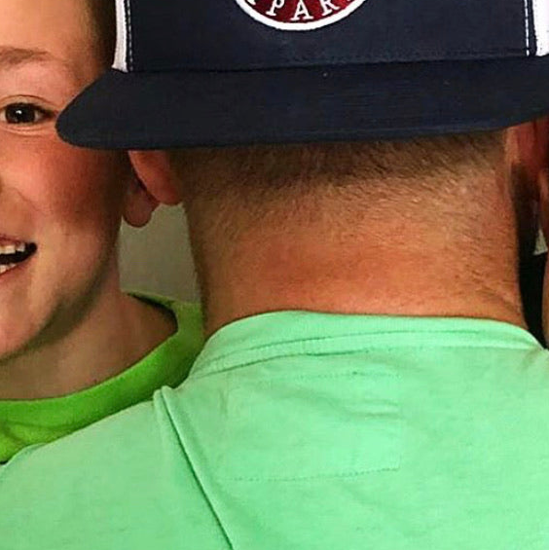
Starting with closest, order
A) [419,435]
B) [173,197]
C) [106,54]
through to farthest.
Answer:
[419,435]
[173,197]
[106,54]

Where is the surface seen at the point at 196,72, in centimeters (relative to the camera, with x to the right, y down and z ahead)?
(-4, -10, 57)

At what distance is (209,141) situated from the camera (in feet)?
1.72

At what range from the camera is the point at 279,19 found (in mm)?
552

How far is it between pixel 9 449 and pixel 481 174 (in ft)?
1.16

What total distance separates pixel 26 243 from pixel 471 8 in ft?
1.05

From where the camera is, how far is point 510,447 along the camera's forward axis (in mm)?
446

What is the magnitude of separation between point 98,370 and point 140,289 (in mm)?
133

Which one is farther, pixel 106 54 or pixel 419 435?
pixel 106 54

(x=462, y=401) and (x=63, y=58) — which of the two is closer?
(x=462, y=401)

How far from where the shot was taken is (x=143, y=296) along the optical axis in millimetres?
867

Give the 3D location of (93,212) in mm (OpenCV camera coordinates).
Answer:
(-114, -39, 748)

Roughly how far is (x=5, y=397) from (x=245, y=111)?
1.09 feet

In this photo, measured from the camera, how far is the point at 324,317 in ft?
1.59

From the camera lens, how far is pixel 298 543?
437 mm

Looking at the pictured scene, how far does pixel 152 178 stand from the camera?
65cm

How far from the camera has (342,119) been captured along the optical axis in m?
0.51

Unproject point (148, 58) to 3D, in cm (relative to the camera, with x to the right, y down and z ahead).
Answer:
(-6, -11, 60)

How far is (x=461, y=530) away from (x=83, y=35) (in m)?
0.45

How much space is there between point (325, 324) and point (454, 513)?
96 millimetres

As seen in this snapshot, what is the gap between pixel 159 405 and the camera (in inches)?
18.8

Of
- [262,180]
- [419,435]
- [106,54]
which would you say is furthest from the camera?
[106,54]

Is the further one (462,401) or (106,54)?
(106,54)
